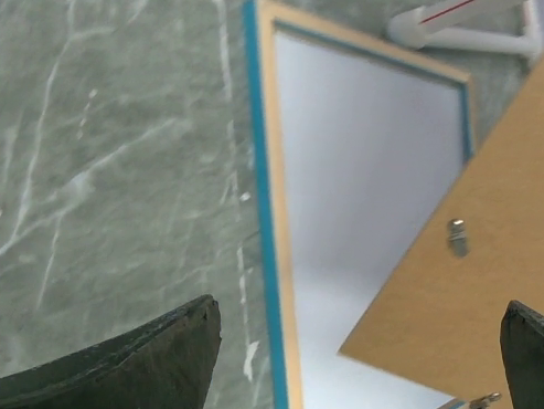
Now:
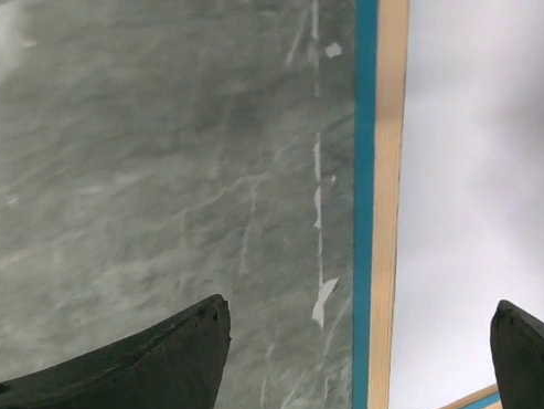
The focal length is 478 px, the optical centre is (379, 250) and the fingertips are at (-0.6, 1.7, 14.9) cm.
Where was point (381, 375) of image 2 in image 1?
out of view
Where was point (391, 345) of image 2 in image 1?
[303, 400]
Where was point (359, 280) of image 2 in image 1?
[274, 341]
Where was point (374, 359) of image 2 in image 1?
out of view
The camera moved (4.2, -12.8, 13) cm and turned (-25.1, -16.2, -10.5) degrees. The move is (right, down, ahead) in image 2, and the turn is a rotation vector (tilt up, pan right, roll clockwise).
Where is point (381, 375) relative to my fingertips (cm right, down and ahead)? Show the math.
Same point in image 1: out of view, so can't triangulate
Depth by eye ≈ 29.9 cm
Right of the camera = (x - centre x) * depth / focal length = (381 - 379) * 29.9 / 478 = 0.1 cm
Down from the camera = (y - centre y) * depth / focal length = (375 - 250) * 29.9 / 478 = 7.8 cm
Offset = (right, down, depth) - fingertips = (0.1, 7.8, 29.9) - (-0.6, 1.7, 14.9) = (0.7, 6.1, 15.0) cm
Between the fingers? no
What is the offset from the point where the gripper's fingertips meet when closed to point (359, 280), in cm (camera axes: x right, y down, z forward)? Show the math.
Same point in image 1: (274, 341)
Lens distortion: small
Corrected for the turn = (274, 341) rotated by (25.1, 16.2, 10.5) degrees = (416, 120)
Shift in y = 120 - 280 = -160 px
Pixels from centre = 120 - 250 = -130 px
Depth = (focal length * move down - pixels from centre * move ahead) / shift = (478 * (-12.8) - (-130) * 13) / (-160) = (-6118.4 - (-1690)) / (-160) = -4428.4 / (-160) = 27.7 cm
Right of the camera = (x - centre x) * depth / focal length = (359 - 379) * 27.7 / 478 = -1.2 cm
Down from the camera = (y - centre y) * depth / focal length = (280 - 250) * 27.7 / 478 = 1.7 cm
Offset = (right, down, depth) - fingertips = (-1.2, 1.7, 27.7) - (-0.6, 1.7, 14.9) = (-0.6, 0.0, 12.8) cm
Between the fingers? no
